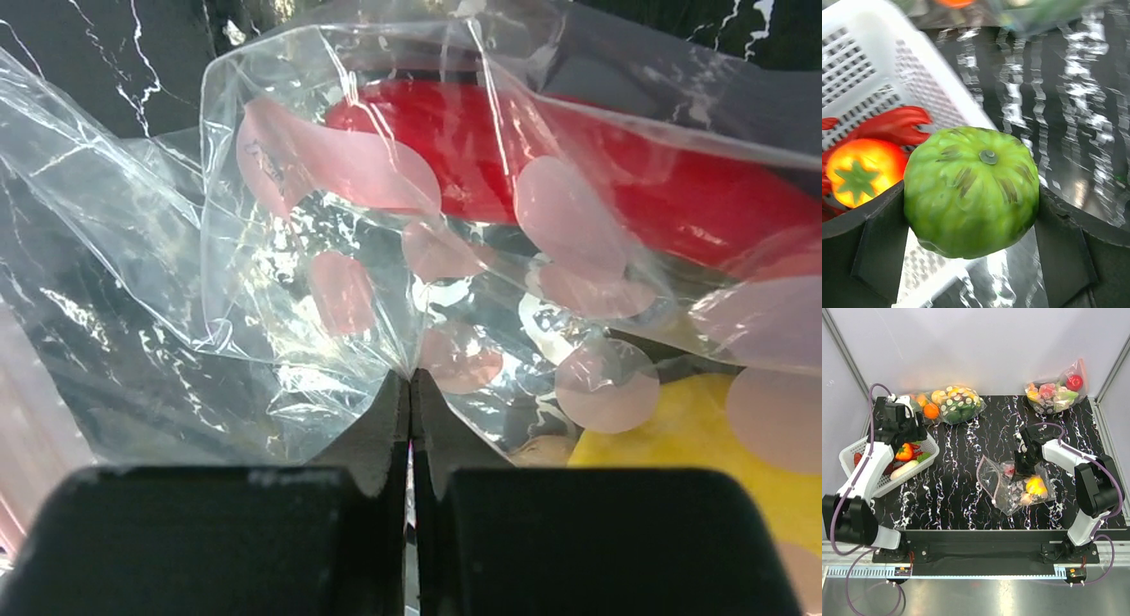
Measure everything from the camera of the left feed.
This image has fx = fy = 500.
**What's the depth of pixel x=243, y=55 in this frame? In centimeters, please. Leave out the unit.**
14.4

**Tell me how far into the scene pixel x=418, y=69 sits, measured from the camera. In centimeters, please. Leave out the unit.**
12.0

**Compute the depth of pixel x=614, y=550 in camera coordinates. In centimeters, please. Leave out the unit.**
3.0

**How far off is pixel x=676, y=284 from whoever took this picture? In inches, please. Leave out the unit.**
4.4

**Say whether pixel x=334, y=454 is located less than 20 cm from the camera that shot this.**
Yes

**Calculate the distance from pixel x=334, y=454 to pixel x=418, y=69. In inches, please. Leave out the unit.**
3.6

